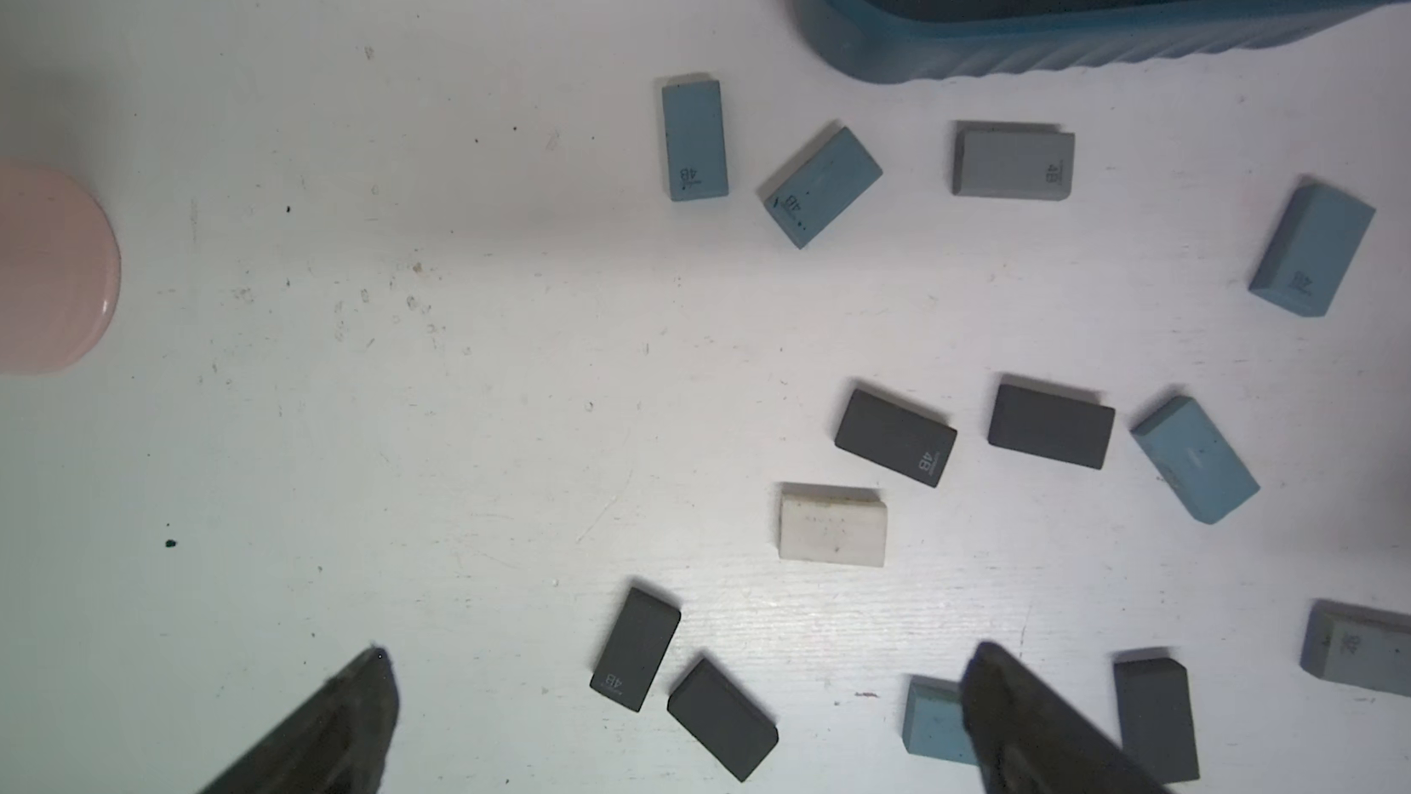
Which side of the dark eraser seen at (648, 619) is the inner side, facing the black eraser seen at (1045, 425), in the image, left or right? Right.
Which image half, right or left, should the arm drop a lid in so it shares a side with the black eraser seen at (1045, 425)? Right.
